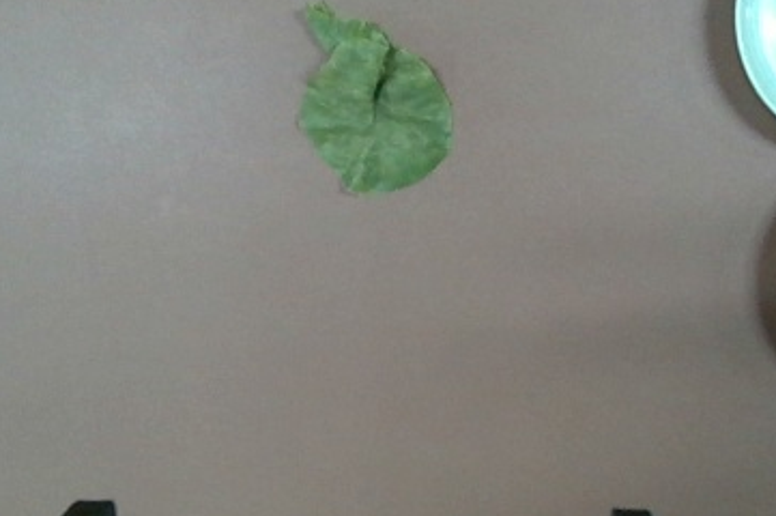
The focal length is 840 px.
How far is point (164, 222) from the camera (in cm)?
61.7
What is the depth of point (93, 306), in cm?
62.2
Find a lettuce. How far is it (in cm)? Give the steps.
Position in the image: (375, 115)
Opposite edges: (371, 191), (382, 28)
Apparent size = sqrt((382 - 371)^2 + (191 - 28)^2) = 163 px
Real size: about 11.8 cm
Depth = focal length * real size / apparent size = 840 * 11.8 / 163 = 60.8 cm
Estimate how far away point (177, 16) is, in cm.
60.3
